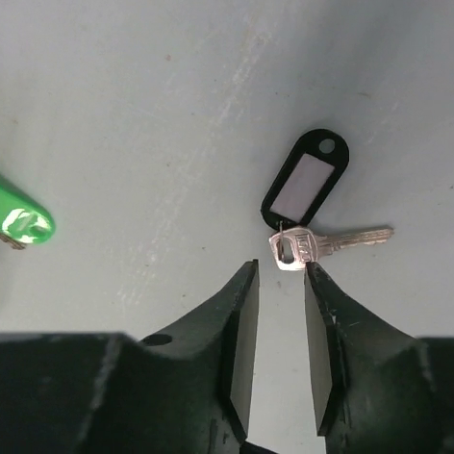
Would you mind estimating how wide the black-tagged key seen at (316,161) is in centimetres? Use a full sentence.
The estimated width of the black-tagged key seen at (316,161) is 2.2 cm.
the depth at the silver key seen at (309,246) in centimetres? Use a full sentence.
Measured from the camera, the silver key seen at (309,246) is 16.8 cm away.
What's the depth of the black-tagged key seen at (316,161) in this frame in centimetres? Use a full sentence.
In this image, the depth of the black-tagged key seen at (316,161) is roughly 14.8 cm.
